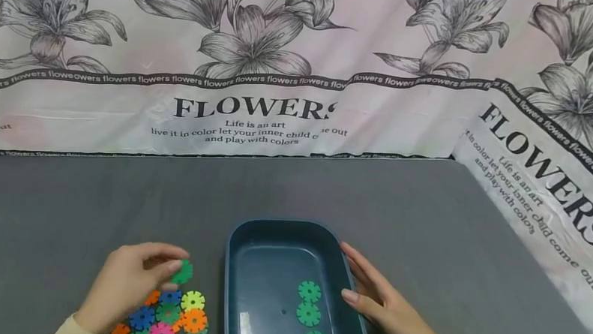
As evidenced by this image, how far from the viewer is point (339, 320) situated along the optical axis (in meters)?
0.540

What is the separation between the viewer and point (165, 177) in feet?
2.094

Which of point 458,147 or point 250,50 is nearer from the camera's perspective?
point 250,50

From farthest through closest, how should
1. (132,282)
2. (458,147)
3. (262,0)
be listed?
1. (458,147)
2. (262,0)
3. (132,282)

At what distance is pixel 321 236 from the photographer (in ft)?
1.913

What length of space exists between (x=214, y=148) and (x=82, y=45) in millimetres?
308

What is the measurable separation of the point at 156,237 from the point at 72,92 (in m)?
0.292

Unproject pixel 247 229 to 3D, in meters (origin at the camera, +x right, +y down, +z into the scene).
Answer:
(-0.075, 0.102, 0.557)

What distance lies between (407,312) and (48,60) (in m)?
0.624

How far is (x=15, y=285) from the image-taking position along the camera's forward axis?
1.518ft

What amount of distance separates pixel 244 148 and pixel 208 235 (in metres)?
0.213

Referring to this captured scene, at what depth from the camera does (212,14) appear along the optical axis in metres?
0.490

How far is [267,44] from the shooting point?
0.551m

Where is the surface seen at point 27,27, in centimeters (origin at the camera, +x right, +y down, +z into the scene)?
(-36.0, -20.5, 41.5)

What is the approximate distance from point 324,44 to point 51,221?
0.528 metres

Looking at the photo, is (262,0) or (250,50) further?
(250,50)

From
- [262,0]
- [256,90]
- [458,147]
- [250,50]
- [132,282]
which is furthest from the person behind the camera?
[458,147]

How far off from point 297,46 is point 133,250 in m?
0.402

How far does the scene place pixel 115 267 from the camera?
0.380 metres

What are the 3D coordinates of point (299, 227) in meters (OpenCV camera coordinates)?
(0.001, 0.099, 0.573)

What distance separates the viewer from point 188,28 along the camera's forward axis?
49.7cm

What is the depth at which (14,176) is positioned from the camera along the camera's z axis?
1.877 ft
